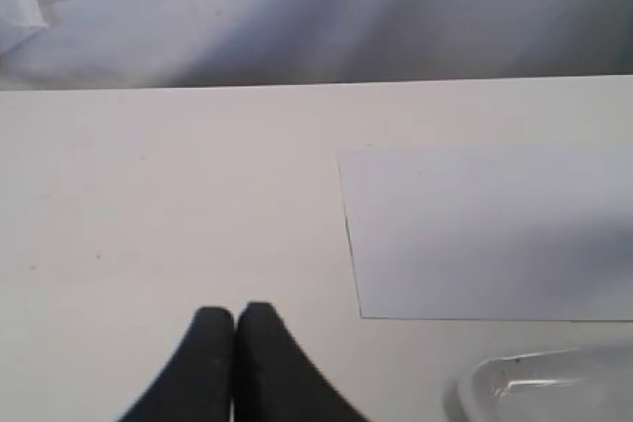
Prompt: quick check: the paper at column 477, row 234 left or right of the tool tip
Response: right

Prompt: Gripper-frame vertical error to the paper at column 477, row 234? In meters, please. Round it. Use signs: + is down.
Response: 0.13

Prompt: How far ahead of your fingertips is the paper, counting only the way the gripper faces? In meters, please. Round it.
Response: 0.35

